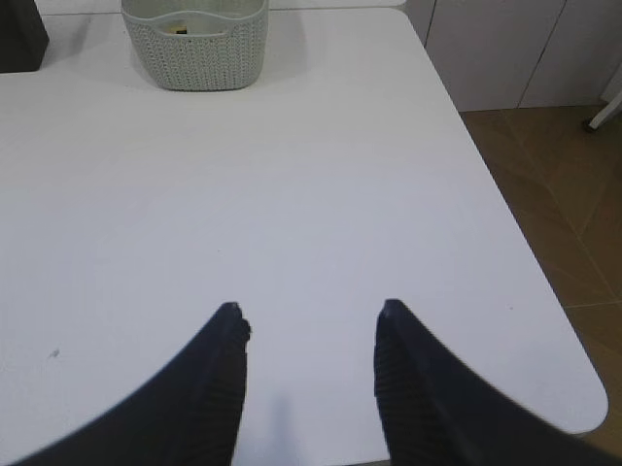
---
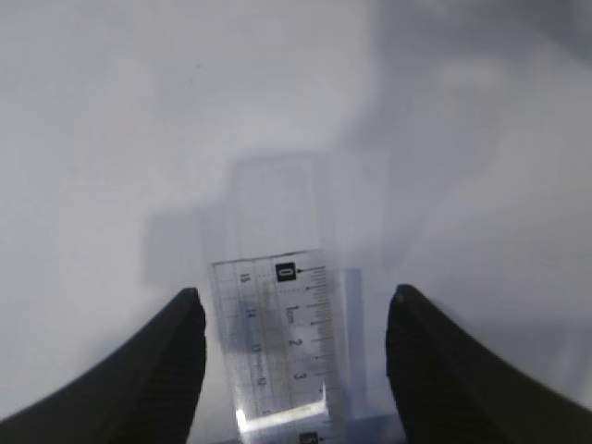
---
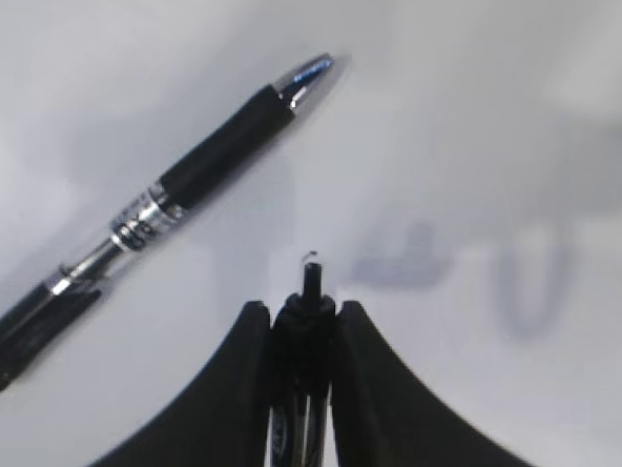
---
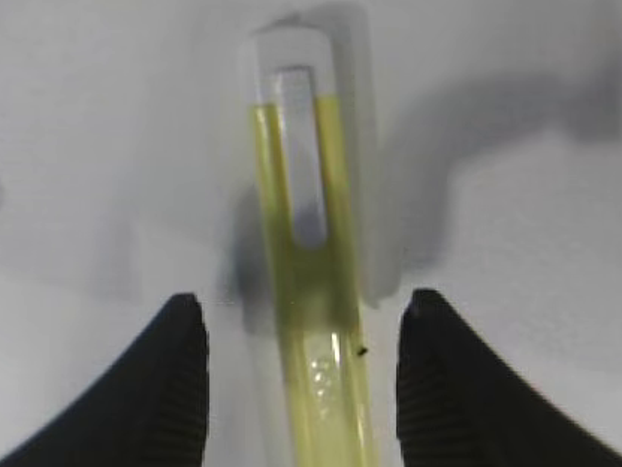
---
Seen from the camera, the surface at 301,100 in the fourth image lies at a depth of 128 millimeters.
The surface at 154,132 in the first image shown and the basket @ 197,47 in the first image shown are 99 millimeters apart.
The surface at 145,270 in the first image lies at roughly 390 millimeters from the camera.
